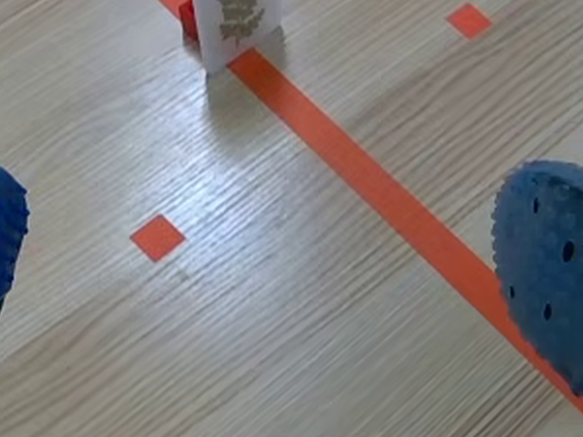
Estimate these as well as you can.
Compared with the surface at (534, 285), is the surface at (4, 95) farther from the camera?
A. No B. Yes
B
What is the distance between the surface at (4, 95) and the surface at (179, 153), measured point to point?
A. 2.3 cm B. 5.0 cm C. 10.8 cm
C
what is distance of the surface at (193, 204) to the camera
A. 22.6 cm B. 13.3 cm C. 65.4 cm D. 38.4 cm
D
How far away does the surface at (354, 18) sit from the point where this was shot?
A. 30.1 cm B. 44.4 cm C. 65.5 cm
B
Looking at this photo, what's the depth of the surface at (344, 194)?
A. 20.2 cm B. 39.1 cm
B
